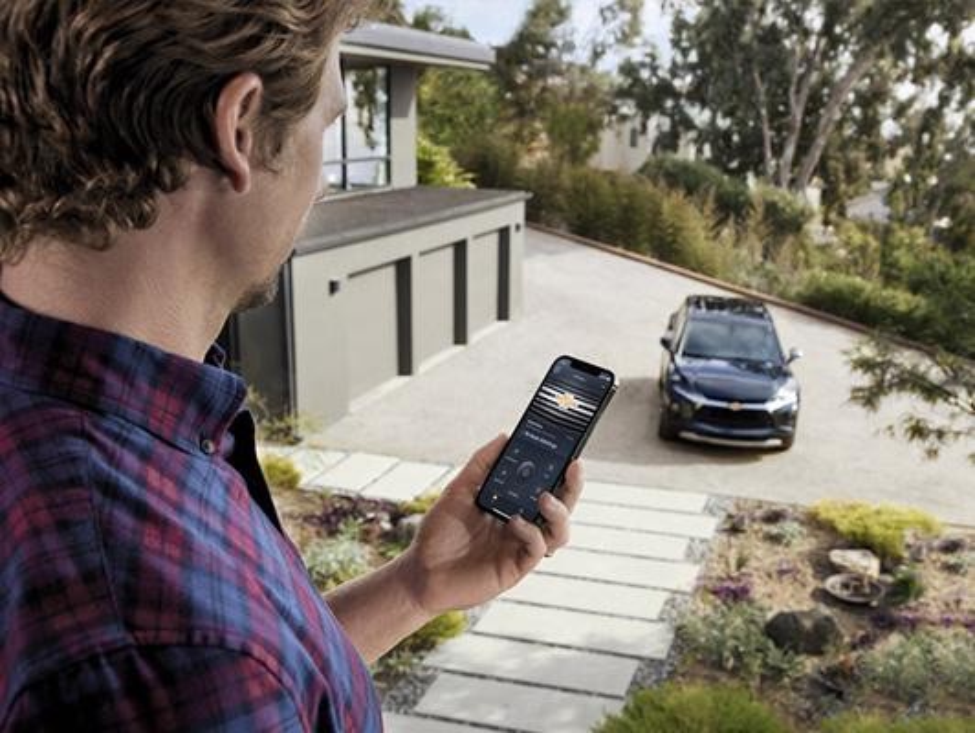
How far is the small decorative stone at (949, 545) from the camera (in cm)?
691.0
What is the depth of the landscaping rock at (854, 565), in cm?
646.5
